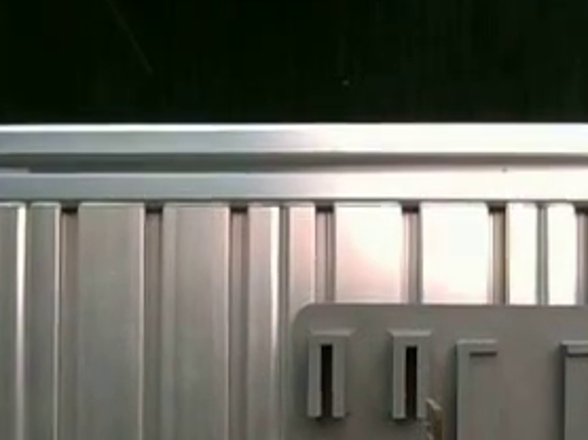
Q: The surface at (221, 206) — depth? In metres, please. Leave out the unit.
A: 0.40
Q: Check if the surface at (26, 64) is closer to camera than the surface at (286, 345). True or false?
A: False
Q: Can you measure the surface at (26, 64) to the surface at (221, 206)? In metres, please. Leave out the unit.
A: 0.97
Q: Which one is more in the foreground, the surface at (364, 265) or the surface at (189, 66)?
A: surface at (364, 265)
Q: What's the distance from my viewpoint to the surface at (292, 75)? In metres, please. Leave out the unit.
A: 1.23
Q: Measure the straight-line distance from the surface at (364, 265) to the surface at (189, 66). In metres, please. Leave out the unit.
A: 0.91
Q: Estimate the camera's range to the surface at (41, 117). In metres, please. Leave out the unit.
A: 1.26
